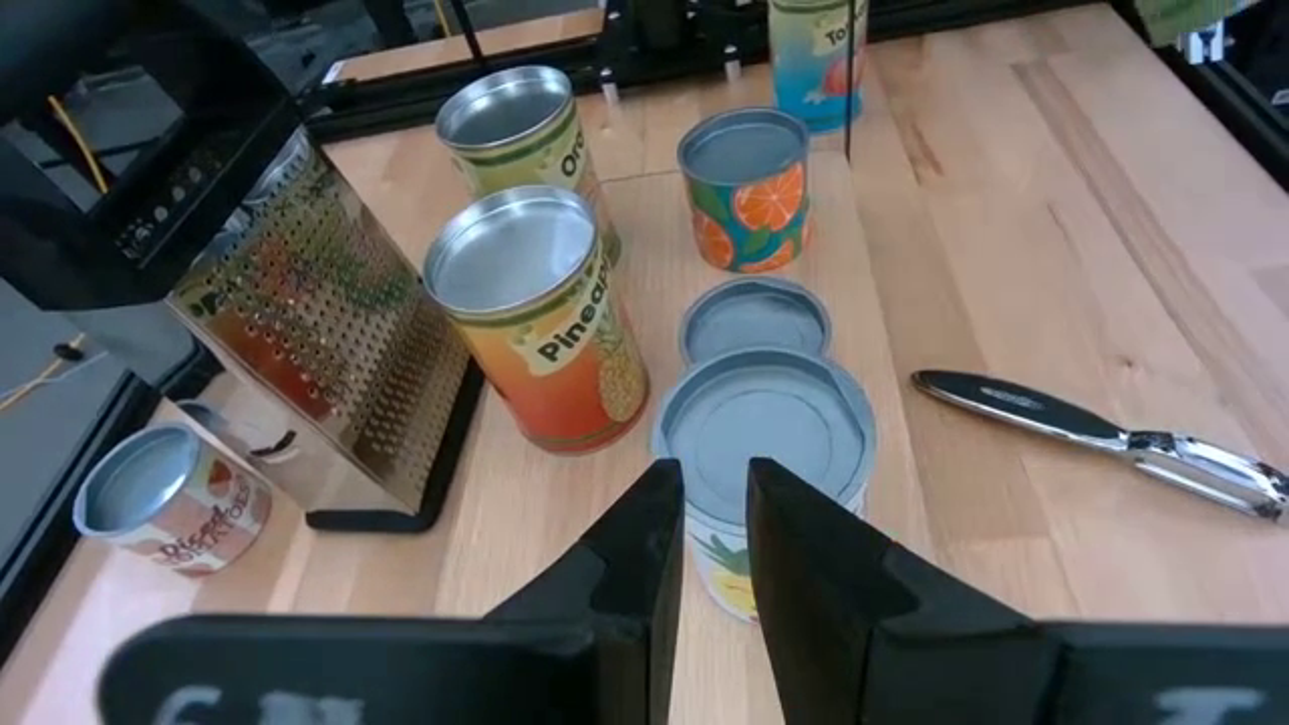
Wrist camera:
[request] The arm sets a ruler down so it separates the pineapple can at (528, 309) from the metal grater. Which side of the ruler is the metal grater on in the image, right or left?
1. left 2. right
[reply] 1.
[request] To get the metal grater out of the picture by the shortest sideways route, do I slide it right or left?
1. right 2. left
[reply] 2.
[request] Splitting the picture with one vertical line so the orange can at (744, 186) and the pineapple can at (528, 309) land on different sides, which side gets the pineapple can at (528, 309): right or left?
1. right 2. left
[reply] 2.
